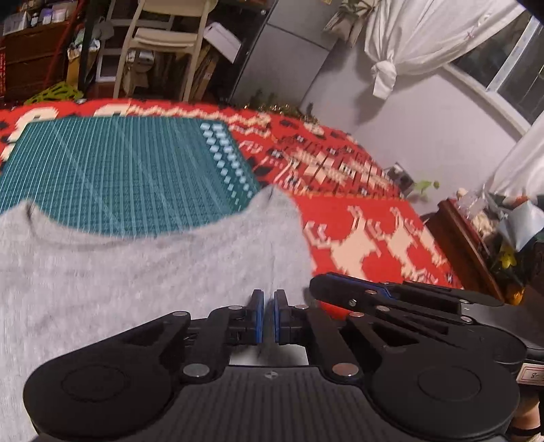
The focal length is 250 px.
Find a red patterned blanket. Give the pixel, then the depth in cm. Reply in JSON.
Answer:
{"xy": [374, 238], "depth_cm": 32.0}

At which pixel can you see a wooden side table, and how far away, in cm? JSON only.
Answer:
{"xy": [476, 245], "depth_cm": 59.2}

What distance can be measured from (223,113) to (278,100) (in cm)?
134.3

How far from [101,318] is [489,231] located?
0.913m

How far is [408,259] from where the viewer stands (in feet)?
1.070

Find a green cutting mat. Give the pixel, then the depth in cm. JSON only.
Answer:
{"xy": [119, 170], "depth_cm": 21.1}

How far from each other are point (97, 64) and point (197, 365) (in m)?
1.844

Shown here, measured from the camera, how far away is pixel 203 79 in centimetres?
129.0

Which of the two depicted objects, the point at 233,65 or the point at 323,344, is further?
the point at 233,65

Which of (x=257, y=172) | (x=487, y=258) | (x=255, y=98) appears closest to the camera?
(x=257, y=172)

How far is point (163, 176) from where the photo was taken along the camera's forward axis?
23.1 cm

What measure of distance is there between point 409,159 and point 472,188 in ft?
1.193

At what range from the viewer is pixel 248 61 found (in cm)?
119.4

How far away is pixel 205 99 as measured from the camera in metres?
1.412

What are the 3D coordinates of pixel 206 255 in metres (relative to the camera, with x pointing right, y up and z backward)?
(-0.047, -0.013, -0.178)

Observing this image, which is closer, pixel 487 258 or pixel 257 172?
pixel 257 172

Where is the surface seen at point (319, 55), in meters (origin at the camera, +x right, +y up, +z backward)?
(0.297, 1.158, -1.290)

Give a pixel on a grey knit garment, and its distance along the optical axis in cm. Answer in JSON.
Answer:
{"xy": [136, 272], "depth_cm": 14.8}

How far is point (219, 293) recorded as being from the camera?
164 millimetres

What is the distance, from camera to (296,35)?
1.125 metres

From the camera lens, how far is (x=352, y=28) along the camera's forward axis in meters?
1.021
